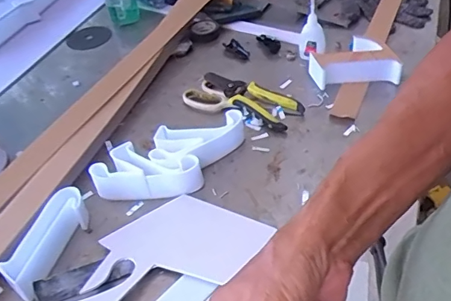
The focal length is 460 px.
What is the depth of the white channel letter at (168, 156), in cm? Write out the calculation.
Endpoints: (89, 176), (245, 138)
Physical size ≈ 21.2 cm
Size in pixels = √((245 - 89)² + (176 - 138)²) = 161 px
Distance from the camera = focal length × physical size / size in pixels = 460 × 21.2 / 161 = 60.6 cm
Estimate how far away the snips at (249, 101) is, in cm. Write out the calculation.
Endpoints: (212, 72), (298, 115)
Physical size ≈ 14.9 cm
Size in pixels = √((298 - 212)² + (115 - 72)²) = 96 px
Distance from the camera = focal length × physical size / size in pixels = 460 × 14.9 / 96 = 71.4 cm
